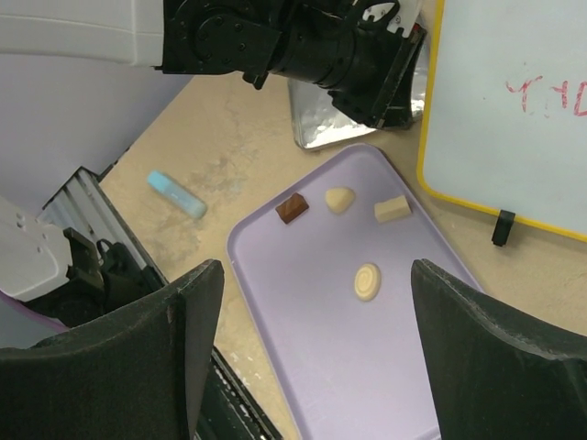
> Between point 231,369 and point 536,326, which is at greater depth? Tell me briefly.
Point 231,369 is more distant.
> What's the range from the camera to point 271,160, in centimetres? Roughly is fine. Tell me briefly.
The depth is 53 cm.
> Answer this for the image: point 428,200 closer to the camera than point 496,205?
No
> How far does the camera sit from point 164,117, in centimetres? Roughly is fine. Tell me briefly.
It's 66 cm away.
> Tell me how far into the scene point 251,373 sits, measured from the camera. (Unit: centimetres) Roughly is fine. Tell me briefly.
Depth: 44 cm.
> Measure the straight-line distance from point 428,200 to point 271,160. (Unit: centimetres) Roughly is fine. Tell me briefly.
Just about 22 cm.
